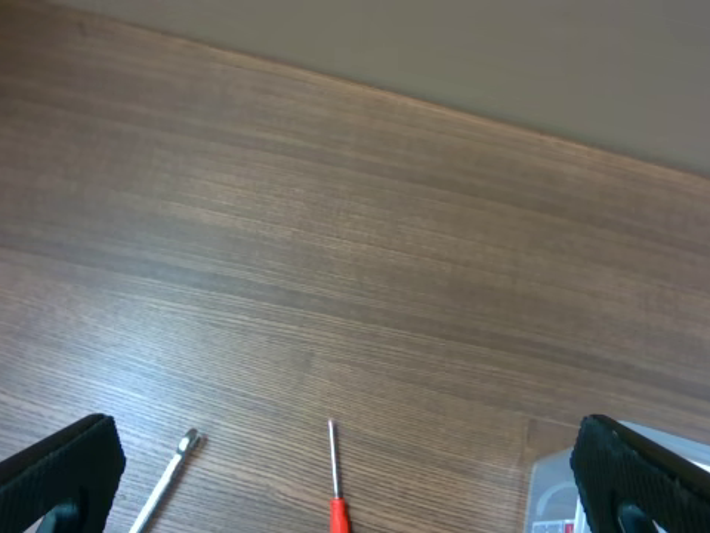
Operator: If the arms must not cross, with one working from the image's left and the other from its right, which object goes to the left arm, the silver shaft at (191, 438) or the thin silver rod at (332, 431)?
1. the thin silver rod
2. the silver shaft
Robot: 2. the silver shaft
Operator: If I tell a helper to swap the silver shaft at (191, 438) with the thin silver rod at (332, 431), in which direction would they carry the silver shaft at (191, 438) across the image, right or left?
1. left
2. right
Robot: 2. right
